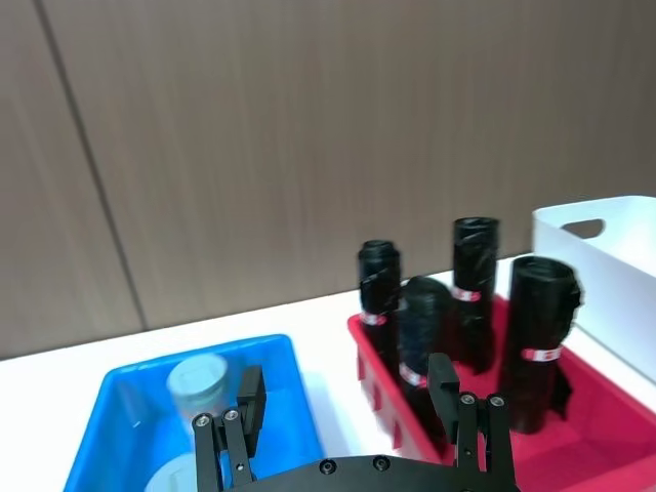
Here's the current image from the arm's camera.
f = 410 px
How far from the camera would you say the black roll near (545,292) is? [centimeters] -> 30.6
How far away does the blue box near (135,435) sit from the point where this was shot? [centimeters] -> 38.4
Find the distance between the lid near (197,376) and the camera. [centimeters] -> 34.2
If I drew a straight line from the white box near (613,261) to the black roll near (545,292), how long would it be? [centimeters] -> 18.2
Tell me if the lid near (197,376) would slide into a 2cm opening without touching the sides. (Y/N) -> N
